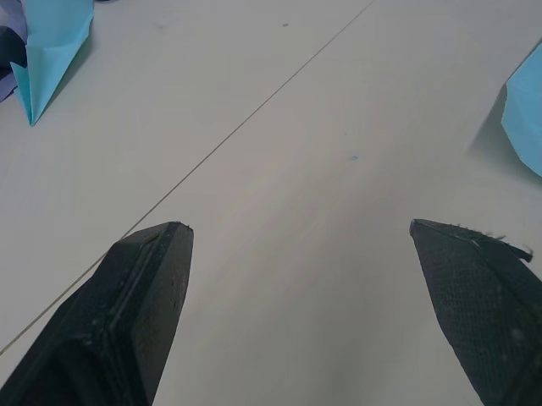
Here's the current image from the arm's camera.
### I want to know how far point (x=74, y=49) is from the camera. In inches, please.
13.3 inches.

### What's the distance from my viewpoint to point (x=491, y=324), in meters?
0.065 meters.

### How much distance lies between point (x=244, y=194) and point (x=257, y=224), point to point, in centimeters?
2.8 centimeters.

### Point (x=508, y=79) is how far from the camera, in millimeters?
248 millimeters.

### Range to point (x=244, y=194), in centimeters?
23.5 centimeters.

